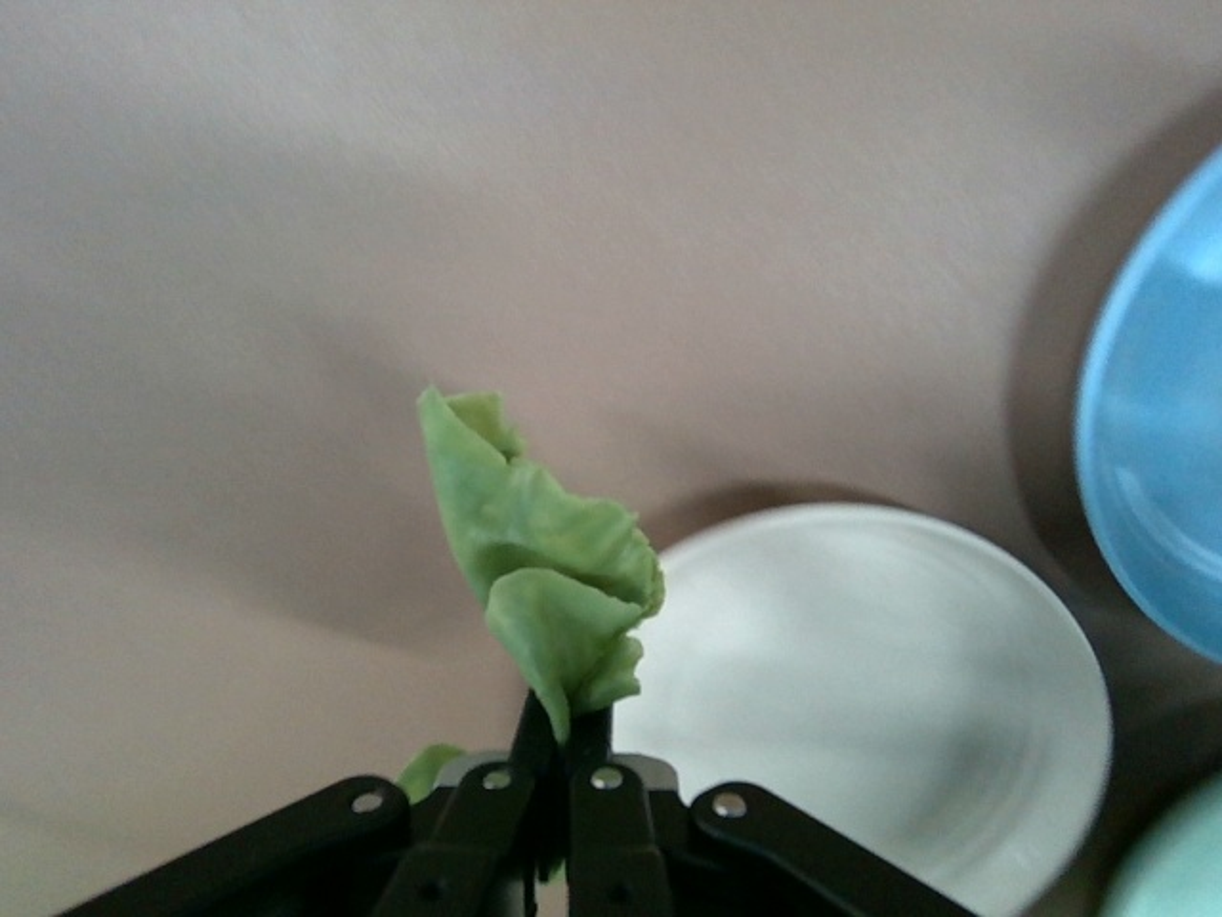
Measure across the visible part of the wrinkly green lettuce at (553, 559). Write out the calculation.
Real size ≈ 7.2 cm
Opposite edges: (454, 395), (635, 692)
Size in the image = sqrt((635 - 454)^2 + (692 - 395)^2) = 348 px
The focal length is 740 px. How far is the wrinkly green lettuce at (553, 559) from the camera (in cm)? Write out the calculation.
Depth = focal length * real size / size in the image = 740 * 7.2 / 348 = 15.3 cm
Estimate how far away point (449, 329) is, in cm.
24.8
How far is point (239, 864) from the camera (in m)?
0.10
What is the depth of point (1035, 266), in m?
0.23
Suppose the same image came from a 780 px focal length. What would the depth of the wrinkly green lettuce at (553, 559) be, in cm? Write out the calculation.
Depth = focal length * real size / size in the image = 780 * 7.2 / 348 = 16.1 cm
